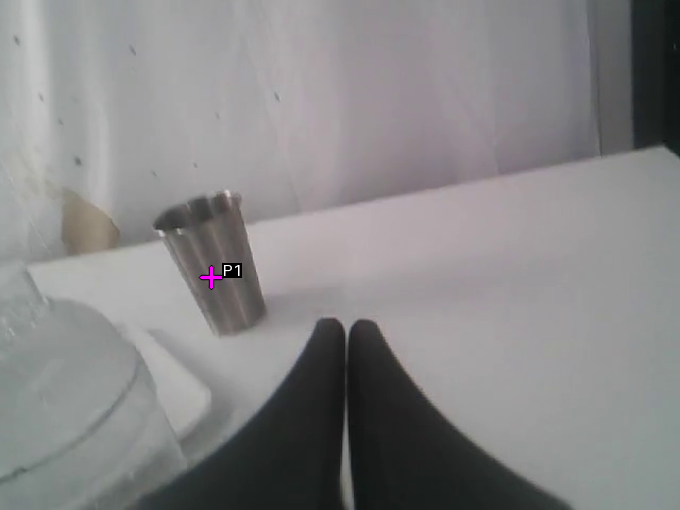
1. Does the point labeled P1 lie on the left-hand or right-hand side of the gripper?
Left.
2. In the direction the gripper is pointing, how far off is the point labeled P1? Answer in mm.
379 millimeters forward.
